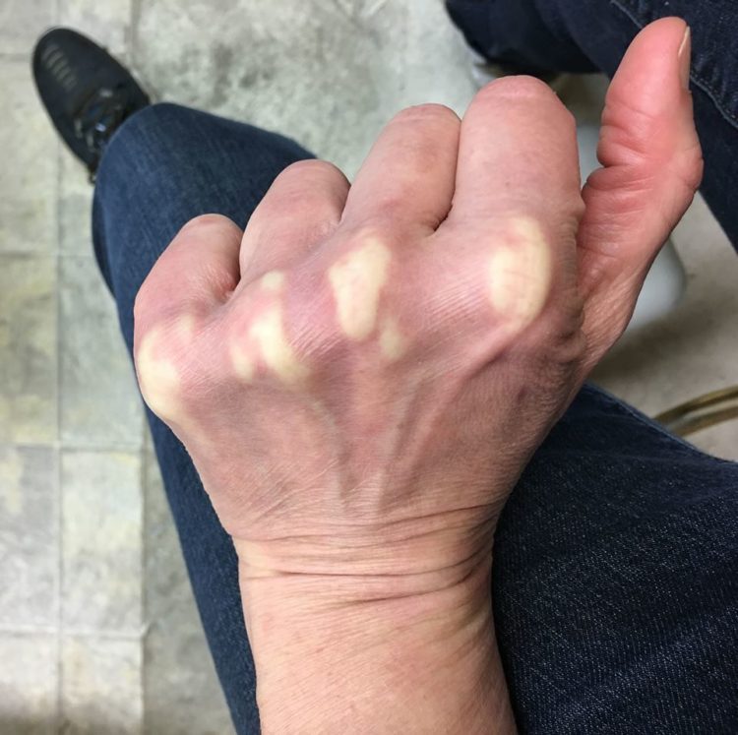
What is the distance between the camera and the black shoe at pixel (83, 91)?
That's 61 inches.
